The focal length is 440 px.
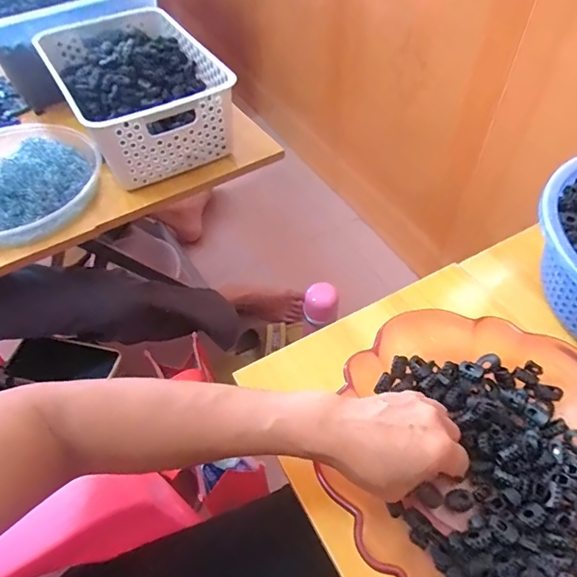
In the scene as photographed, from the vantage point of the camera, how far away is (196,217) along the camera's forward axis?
119.1 cm

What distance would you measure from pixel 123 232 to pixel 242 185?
0.47 metres

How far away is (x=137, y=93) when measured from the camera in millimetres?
613

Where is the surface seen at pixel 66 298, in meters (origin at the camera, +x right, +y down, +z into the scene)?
(-0.339, 0.015, 0.676)

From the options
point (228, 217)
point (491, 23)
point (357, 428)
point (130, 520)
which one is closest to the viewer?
point (357, 428)

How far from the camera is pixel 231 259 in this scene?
154.9 cm

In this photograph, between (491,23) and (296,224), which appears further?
(296,224)

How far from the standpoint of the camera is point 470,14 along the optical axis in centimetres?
73.6

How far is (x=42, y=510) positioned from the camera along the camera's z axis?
1.121 ft

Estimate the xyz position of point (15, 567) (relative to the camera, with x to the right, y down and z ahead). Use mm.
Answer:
(-218, 223, 351)

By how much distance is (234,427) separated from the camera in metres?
0.30

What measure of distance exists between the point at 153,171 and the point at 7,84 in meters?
0.40

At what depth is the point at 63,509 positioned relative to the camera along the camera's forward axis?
1.148 ft

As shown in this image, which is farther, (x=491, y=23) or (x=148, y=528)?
(x=491, y=23)

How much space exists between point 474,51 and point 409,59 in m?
0.19

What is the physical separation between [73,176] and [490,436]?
576 mm

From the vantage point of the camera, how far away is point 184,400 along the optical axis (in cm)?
30.0

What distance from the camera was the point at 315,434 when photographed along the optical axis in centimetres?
30.1

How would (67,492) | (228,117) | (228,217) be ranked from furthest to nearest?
1. (228,217)
2. (228,117)
3. (67,492)

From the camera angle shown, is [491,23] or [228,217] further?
[228,217]

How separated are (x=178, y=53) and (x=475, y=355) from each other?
58.8 centimetres

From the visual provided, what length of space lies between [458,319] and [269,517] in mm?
281

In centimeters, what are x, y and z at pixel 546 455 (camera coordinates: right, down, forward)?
(21.4, 13.8, 36.2)
